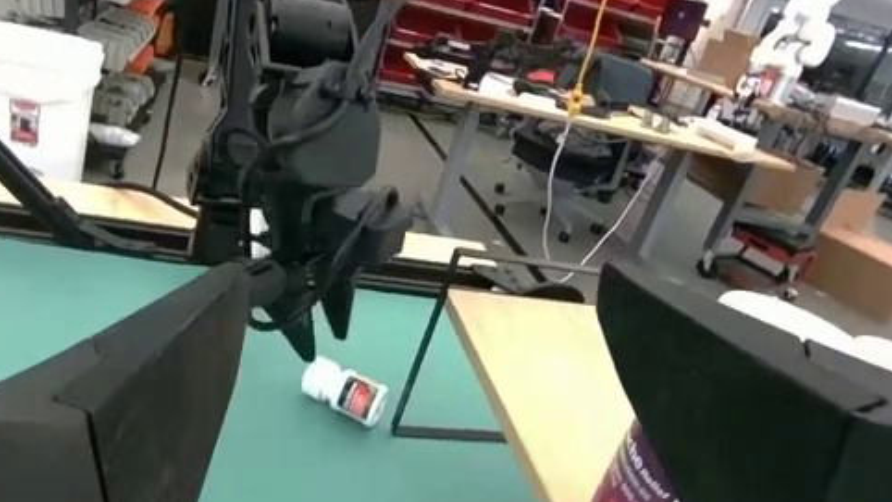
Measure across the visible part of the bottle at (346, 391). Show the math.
Actual size ≈ 7.0 cm
Endpoints: (304, 372), (381, 408)
Size in the image = √((381 - 304)² + (408 - 372)²) = 85 px
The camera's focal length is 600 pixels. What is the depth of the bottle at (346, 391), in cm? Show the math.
Distance = focal length · actual size / size in the image = 600 · 7.0 / 85 = 49.4 cm
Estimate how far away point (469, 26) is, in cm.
443.2
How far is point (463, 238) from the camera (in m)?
2.958
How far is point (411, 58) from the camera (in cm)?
265.6
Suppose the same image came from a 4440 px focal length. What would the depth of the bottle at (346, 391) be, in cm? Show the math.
Distance = focal length · actual size / size in the image = 4440 · 7.0 / 85 = 365.6 cm
